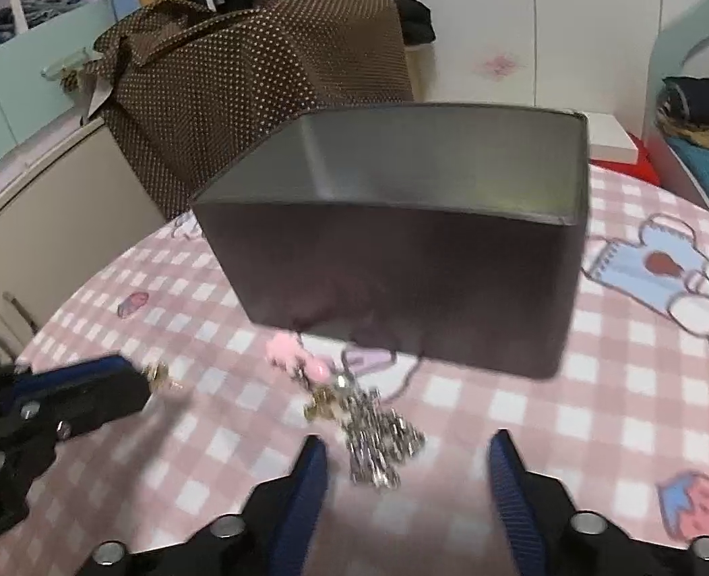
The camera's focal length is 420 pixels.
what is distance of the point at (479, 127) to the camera 17.8 cm
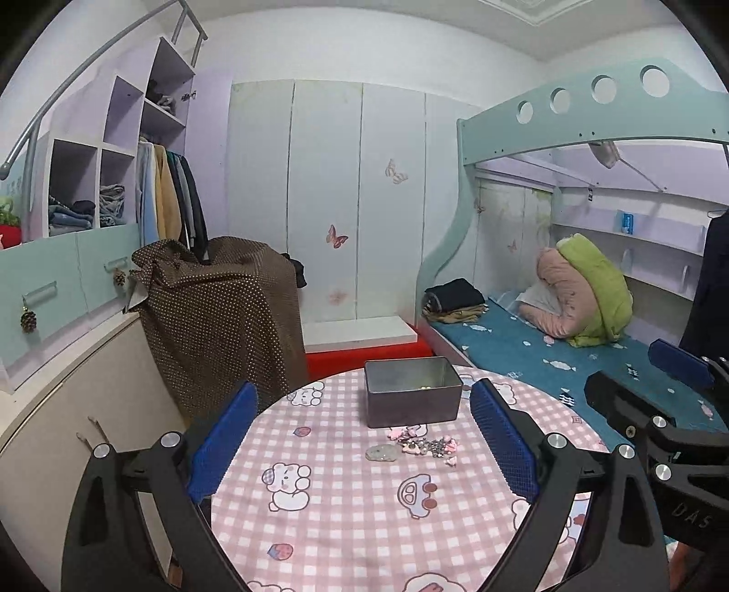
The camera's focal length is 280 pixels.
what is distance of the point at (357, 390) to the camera 49.7 cm
